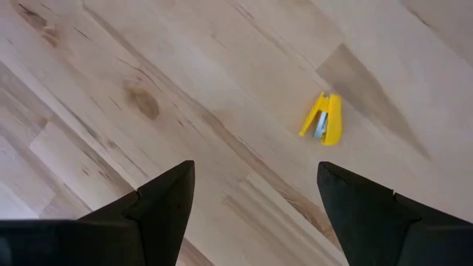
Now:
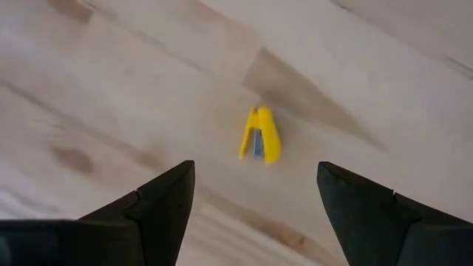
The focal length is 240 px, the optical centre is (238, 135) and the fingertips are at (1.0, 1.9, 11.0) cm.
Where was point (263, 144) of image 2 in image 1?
[326, 127]
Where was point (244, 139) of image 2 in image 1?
[310, 118]
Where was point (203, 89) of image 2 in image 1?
[280, 66]
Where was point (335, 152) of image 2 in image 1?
[385, 152]
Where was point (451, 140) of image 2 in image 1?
out of view
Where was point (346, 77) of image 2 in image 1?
[413, 87]
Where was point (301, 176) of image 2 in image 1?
[350, 164]
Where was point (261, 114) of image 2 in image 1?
[332, 100]
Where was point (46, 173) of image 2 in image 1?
[113, 109]
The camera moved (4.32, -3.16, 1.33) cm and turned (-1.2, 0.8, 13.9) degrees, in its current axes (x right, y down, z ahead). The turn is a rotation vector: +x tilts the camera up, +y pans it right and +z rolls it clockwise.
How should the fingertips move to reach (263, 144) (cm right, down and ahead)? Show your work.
In image 1: (326, 127)
Lens distortion: small
With the camera's turn undone = (326, 127) rotated by (1.2, -0.8, -13.9) degrees = (317, 102)
Parallax in x = 317 - 263 = 54 px
Pixels from centre = 317 - 238 = 79 px
Depth = (focal length * move right - pixels from centre * move ahead) / parallax = (240 * 4.32 - 79 * 1.33) / 54 = (1036.8 - 105.07) / 54 = 931.73 / 54 = 17.3 cm
Right of the camera = (x - centre x) * depth / focal length = (263 - 238) * 17.3 / 240 = 1.8 cm
Down from the camera = (y - centre y) * depth / focal length = (144 - 135) * 17.3 / 240 = 0.6 cm
Offset = (right, down, depth) - fingertips = (1.8, 0.6, 17.3) - (1.0, 1.9, 11.0) = (0.8, -1.3, 6.3) cm
Is that point where the fingertips would close? no
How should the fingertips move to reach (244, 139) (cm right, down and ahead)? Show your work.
In image 1: (310, 118)
Lens distortion: small
With the camera's turn undone = (310, 118) rotated by (1.2, -0.8, -13.9) degrees = (300, 97)
Parallax in x = 300 - 244 = 56 px
Pixels from centre = 300 - 238 = 62 px
Depth = (focal length * move right - pixels from centre * move ahead) / parallax = (240 * 4.32 - 62 * 1.33) / 56 = (1036.8 - 82.46) / 56 = 954.34 / 56 = 17.0 cm
Right of the camera = (x - centre x) * depth / focal length = (244 - 238) * 17.0 / 240 = 0.4 cm
Down from the camera = (y - centre y) * depth / focal length = (139 - 135) * 17.0 / 240 = 0.3 cm
Offset = (right, down, depth) - fingertips = (0.4, 0.3, 17.0) - (1.0, 1.9, 11.0) = (-0.6, -1.6, 6.0) cm
Is that point where the fingertips would close? no
